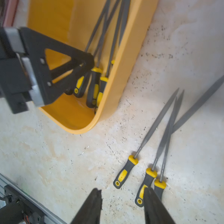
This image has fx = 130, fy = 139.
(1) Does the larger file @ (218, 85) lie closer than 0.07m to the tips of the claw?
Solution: No.
